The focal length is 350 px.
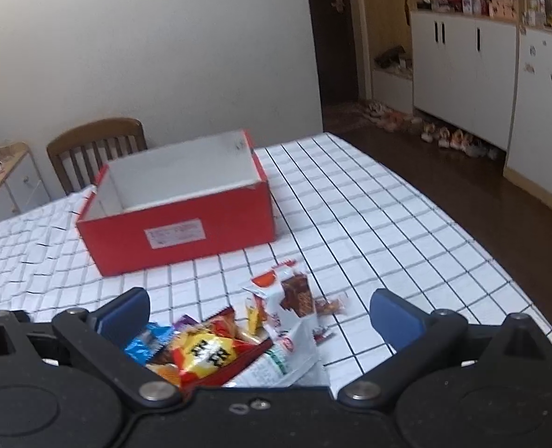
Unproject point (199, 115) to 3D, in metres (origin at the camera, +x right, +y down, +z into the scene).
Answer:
(-0.308, -0.435, 1.330)

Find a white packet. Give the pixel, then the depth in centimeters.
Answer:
[292,340], 30.2 centimeters

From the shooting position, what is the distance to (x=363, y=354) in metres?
0.336

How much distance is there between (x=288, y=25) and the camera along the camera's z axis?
4.069 ft

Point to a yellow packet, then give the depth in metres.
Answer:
(207, 352), 0.294 metres

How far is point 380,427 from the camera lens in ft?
0.162

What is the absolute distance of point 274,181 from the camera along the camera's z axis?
654 millimetres

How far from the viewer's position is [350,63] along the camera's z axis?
2.989 m

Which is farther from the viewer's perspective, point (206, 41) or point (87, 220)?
point (206, 41)

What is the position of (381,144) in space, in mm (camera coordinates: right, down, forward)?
(778, -576, 2432)

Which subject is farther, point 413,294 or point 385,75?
point 385,75

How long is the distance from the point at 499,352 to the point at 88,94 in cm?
141.1

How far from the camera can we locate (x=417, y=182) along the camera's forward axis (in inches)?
77.62

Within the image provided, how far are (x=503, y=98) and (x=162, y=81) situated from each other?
1.857m

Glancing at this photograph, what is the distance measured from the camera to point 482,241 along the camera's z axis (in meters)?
1.464

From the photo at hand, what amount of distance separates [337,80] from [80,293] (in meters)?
3.091

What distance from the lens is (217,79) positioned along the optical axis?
127.5cm

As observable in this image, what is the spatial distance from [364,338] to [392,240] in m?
0.171
